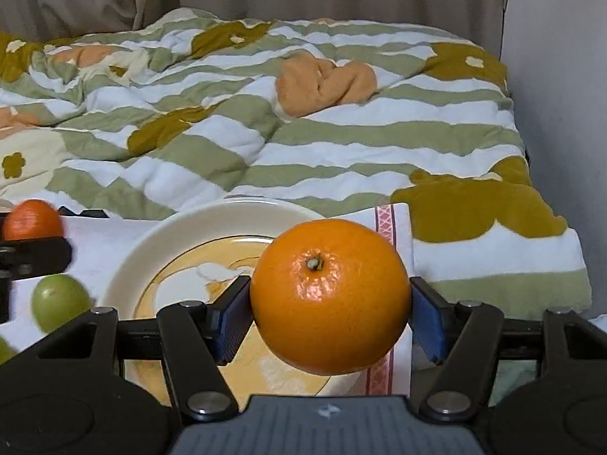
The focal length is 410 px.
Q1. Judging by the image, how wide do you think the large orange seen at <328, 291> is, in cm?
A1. 4.9 cm.

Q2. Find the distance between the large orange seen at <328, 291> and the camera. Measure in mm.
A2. 113 mm.

